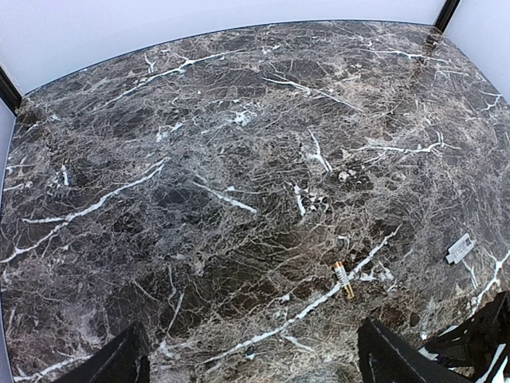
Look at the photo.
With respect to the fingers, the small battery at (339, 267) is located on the right.
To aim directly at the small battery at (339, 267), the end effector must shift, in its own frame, down.
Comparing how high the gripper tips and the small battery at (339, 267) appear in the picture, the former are lower.
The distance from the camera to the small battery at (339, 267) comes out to 28.4 cm.
